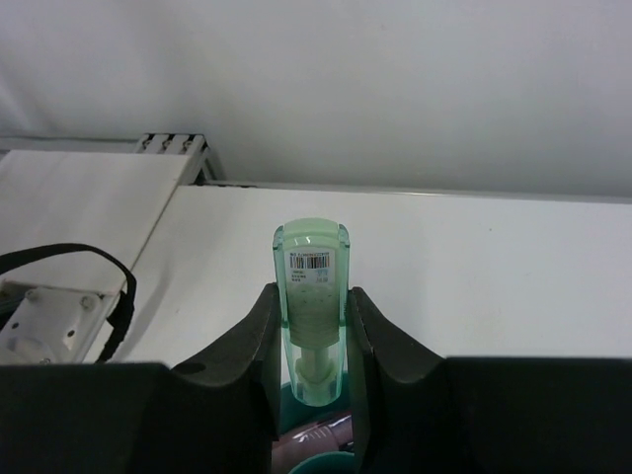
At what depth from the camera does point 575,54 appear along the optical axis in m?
0.375

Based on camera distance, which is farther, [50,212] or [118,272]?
[50,212]

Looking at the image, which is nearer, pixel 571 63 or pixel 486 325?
pixel 486 325

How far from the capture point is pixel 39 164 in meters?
0.508

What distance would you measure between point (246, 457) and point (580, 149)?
52.0 cm

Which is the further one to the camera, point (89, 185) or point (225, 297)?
point (89, 185)

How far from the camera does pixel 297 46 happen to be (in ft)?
1.358

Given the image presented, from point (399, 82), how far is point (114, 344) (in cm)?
37.9

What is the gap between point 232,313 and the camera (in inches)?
13.71

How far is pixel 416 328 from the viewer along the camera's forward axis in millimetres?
321

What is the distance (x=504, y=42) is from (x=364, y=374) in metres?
0.407

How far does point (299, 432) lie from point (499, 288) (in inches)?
8.19

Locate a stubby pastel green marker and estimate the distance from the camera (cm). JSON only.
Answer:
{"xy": [311, 252], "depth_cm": 13.1}

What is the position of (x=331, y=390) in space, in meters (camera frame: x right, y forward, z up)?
(0.003, 0.162, -0.062)

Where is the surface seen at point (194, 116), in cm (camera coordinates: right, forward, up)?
(-16.9, 50.7, 16.5)

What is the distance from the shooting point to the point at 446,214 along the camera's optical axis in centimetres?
39.1

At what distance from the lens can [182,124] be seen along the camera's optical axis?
20.52 inches

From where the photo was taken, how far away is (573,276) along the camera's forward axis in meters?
0.333

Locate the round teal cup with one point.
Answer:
(294, 407)
